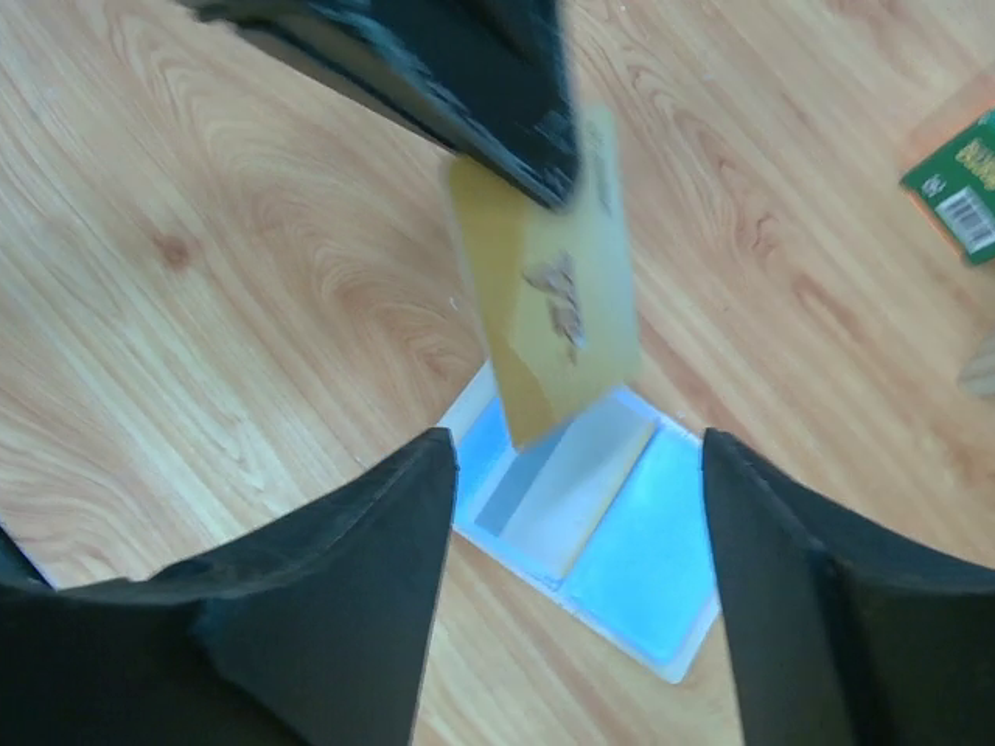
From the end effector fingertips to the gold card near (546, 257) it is 5 centimeters.
